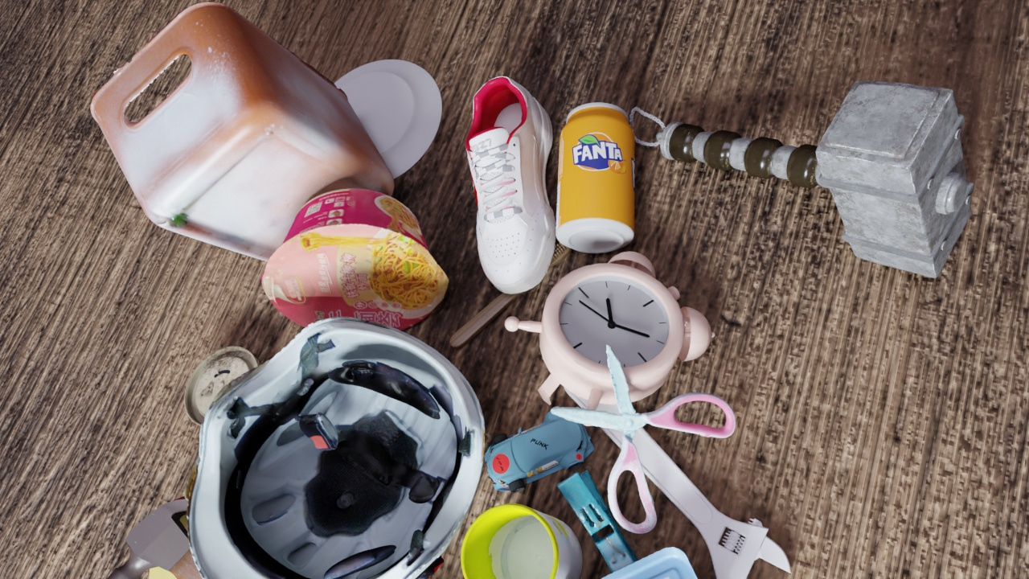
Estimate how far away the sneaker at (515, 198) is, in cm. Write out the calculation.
Edge pixels: (507, 77), (513, 294)
True size parallel to the image plane ≈ 22.8 cm
Apparent size = √((513 − 507)² + (294 − 77)²) = 217 px
Focal length ≈ 740 px
Distance = focal length × true size / apparent size = 740 × 22.8 / 217 = 77.8 cm
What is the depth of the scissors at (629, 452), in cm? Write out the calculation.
Edge pixels: (721, 399), (617, 523)
True size parallel to the image plane ≈ 14.0 cm
Apparent size = √((721 − 617)² + (523 − 399)²) = 162 px
Distance = focal length × true size / apparent size = 740 × 14.0 / 162 = 64.0 cm
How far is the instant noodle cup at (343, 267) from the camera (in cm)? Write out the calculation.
Edge pixels: (261, 279), (448, 279)
True size parallel to the image plane ≈ 19.6 cm
Apparent size = 448 − 261 = 187 px
Distance = focal length × true size / apparent size = 740 × 19.6 / 187 = 77.6 cm
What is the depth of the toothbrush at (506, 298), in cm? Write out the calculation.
Edge pixels: (450, 346), (565, 247)
True size parallel to the image plane ≈ 16.1 cm
Apparent size = √((565 − 450)² + (346 − 247)²) = 152 px
Distance = focal length × true size / apparent size = 740 × 16.1 / 152 = 78.4 cm
